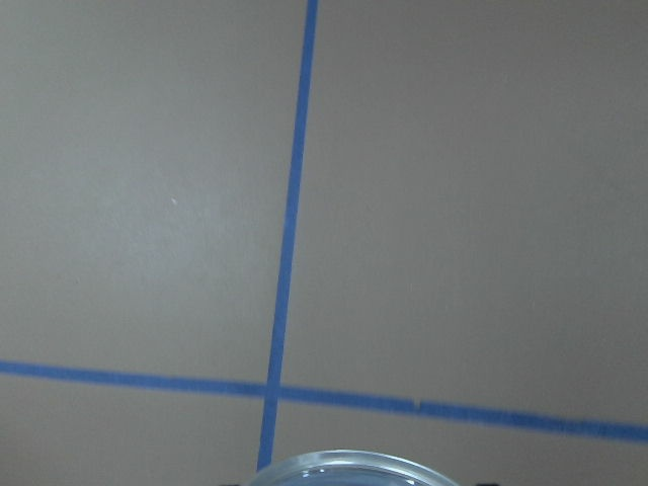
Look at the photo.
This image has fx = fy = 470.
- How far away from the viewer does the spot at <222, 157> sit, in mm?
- 399 millimetres
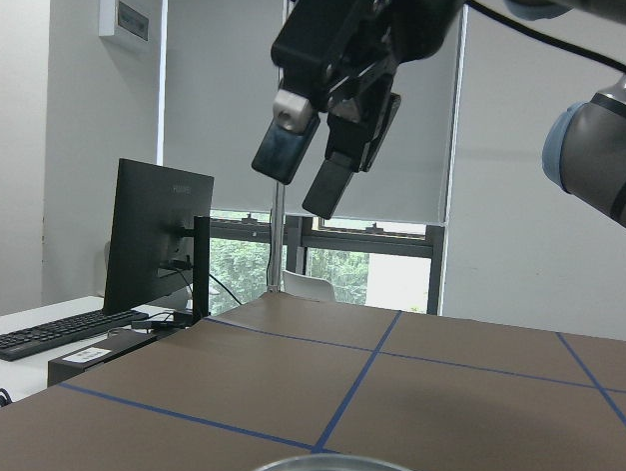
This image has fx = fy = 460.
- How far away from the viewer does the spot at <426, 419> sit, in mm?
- 697 millimetres
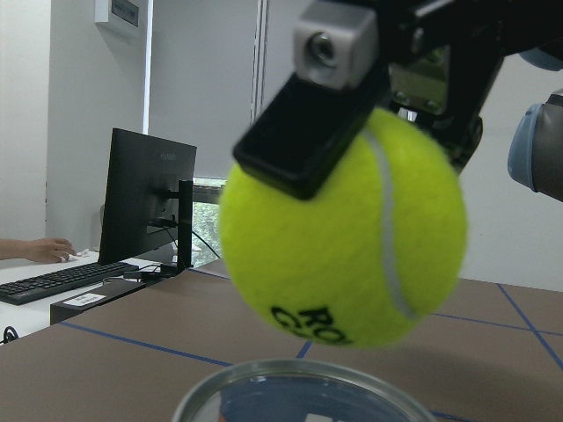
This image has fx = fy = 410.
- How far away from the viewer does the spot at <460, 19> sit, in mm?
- 111 millimetres
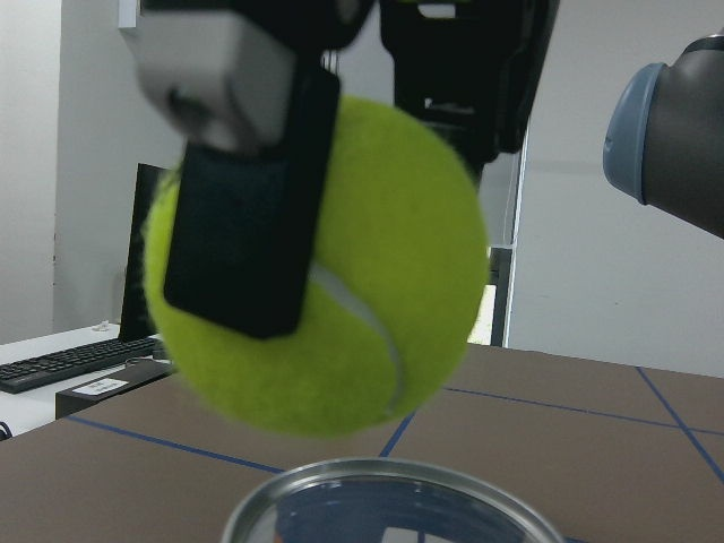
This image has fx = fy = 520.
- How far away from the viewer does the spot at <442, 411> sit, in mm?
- 801 millimetres
